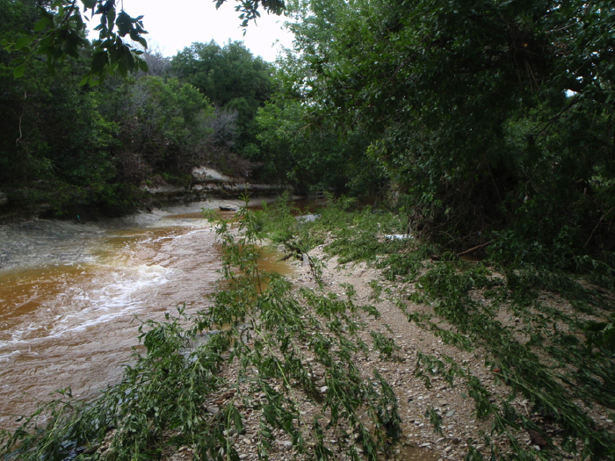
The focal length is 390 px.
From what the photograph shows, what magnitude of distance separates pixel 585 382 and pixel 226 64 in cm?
3576

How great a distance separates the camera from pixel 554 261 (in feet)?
17.3

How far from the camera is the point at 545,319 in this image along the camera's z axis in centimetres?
386

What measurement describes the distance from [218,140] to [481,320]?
1033 inches

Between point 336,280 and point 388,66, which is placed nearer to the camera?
point 388,66

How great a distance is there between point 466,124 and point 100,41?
3512 mm

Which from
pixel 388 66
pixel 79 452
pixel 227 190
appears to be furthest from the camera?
pixel 227 190

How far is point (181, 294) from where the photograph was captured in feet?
21.9

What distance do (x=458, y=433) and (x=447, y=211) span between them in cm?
486

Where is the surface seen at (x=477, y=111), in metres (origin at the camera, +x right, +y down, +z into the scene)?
(1.81, -1.26, 4.16)

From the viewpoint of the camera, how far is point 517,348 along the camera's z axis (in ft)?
11.1

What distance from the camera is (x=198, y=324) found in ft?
14.1

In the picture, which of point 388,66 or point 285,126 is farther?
point 285,126

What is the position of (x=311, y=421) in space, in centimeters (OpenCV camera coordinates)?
(3, 139, 285)

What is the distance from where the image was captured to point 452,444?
8.48ft

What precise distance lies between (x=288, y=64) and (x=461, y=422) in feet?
64.6

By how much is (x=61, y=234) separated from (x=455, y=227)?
11572 millimetres

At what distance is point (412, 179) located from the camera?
6160 mm

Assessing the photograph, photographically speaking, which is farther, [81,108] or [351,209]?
[351,209]

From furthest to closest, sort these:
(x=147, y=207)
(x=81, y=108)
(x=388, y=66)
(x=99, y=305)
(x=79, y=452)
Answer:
(x=147, y=207), (x=81, y=108), (x=99, y=305), (x=388, y=66), (x=79, y=452)

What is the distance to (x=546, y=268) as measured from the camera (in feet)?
16.9

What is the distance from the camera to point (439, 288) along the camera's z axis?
5203 millimetres

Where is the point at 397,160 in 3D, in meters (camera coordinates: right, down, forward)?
(1.48, -1.16, 6.45)
